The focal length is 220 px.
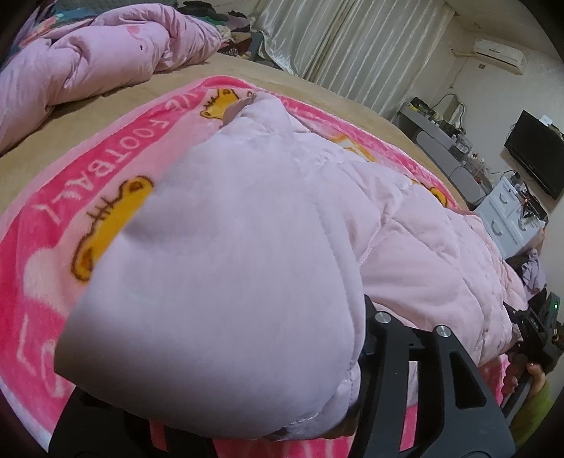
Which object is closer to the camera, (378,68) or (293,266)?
(293,266)

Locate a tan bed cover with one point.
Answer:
(88, 120)

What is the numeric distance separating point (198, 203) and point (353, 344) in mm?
72

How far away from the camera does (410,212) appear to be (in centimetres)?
15.5

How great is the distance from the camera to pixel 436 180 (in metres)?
0.695

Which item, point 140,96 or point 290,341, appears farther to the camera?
point 140,96

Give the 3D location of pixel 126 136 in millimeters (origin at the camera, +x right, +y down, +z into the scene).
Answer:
(-255, -144, 267)

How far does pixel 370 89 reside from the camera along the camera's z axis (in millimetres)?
2238

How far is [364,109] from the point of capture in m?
1.325

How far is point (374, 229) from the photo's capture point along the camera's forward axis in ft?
0.440

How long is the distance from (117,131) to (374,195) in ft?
1.302

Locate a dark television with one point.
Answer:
[532, 155]

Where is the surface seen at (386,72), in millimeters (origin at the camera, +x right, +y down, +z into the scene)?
(1334, -1924, 2018)

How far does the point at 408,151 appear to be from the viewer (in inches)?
35.44

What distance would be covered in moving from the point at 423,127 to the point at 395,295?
266.3cm

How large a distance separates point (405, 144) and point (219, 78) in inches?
39.15

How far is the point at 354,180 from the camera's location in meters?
0.164

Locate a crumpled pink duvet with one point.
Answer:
[88, 60]

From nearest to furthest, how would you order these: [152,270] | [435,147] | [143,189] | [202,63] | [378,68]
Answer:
[152,270] → [143,189] → [202,63] → [435,147] → [378,68]

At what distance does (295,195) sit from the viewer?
0.092m

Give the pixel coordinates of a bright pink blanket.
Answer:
(46, 218)

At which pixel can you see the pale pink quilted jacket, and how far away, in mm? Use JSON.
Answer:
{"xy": [405, 240], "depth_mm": 133}
